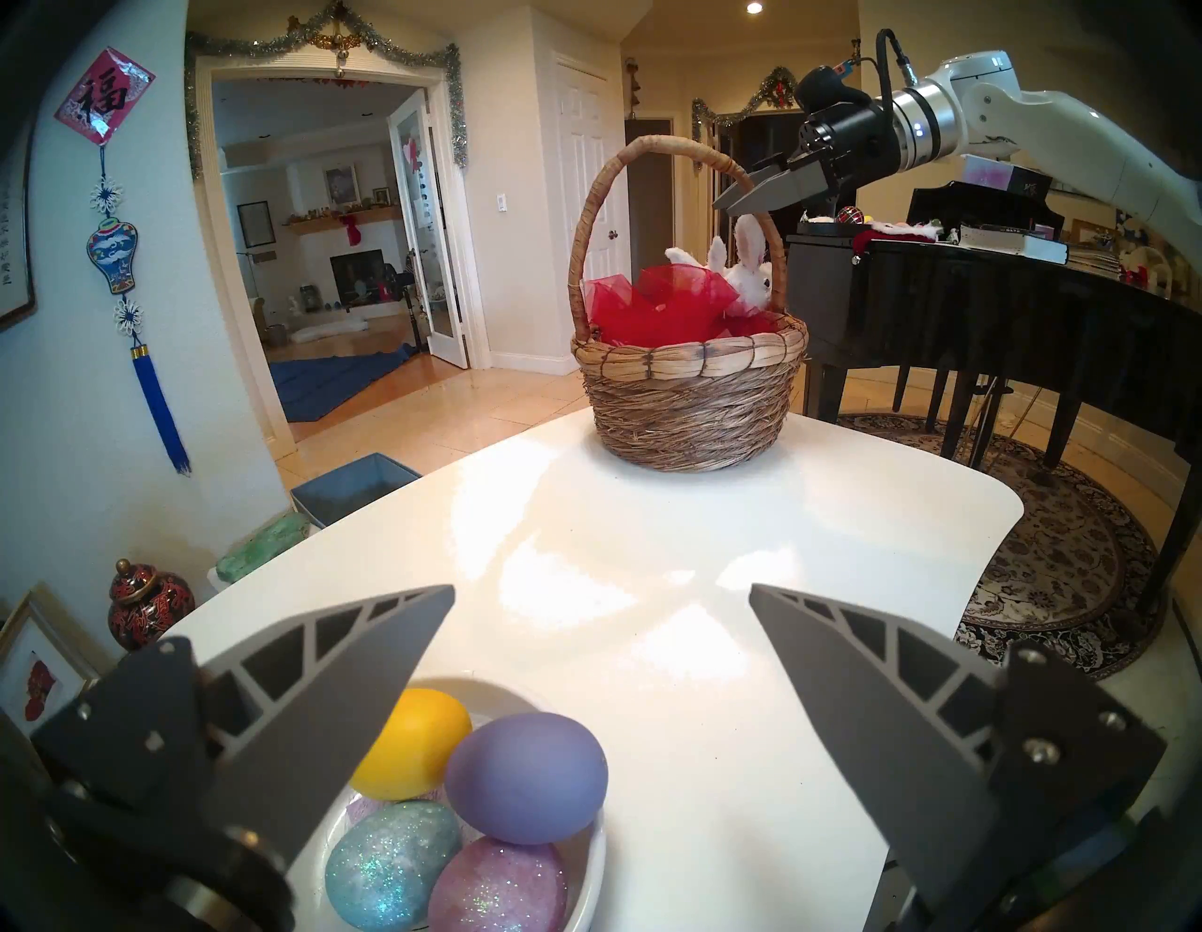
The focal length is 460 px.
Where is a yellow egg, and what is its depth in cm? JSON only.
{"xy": [416, 742], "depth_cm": 15.2}
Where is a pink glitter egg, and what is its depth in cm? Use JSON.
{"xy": [496, 881], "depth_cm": 11.8}
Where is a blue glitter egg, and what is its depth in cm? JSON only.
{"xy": [391, 859], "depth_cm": 12.6}
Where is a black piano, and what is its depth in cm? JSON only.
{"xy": [976, 293], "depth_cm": 86.1}
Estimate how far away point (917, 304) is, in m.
0.98
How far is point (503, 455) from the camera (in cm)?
49.0
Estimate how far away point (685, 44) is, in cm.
346.9
